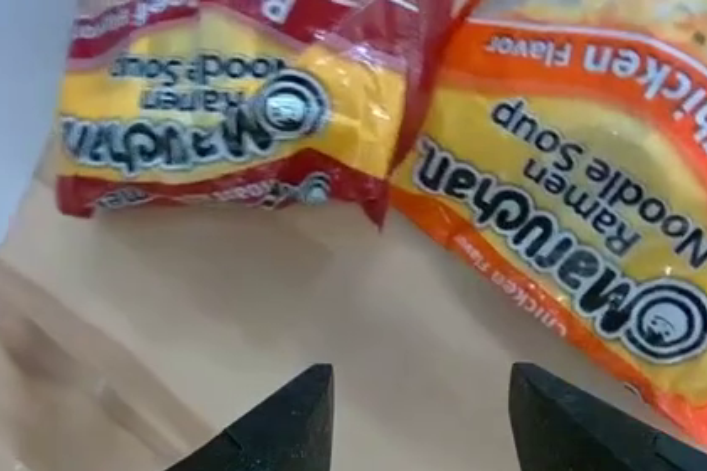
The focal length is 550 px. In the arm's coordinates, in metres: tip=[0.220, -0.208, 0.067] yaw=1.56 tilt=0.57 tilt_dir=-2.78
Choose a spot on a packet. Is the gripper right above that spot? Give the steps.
Packet: at (234, 100)
Where the gripper would land: (464, 398)
Gap right in the image ≈ -0.058 m
Gap up in the image ≈ 0.081 m
Image right, in the arm's axes = (cos(yaw), sin(yaw)) = (cos(1.56), sin(1.56)) = (0.011, 1.000)
Image up, in the arm's axes = (-sin(yaw), cos(yaw)) = (-1.000, 0.011)
Move = gap right × image right + gap up × image up = -0.058 × (0.011, 1.000) + 0.081 × (-1.000, 0.011) = (-0.082, -0.057) m
Goal = tip + move = (0.220, -0.208) + (-0.082, -0.057) = (0.138, -0.265) m
Distance to move = √((-0.082)² + (-0.057)²) = 0.100 m
Lined up (within 0.02 m)? 0.100 ≥ 0.02, so no
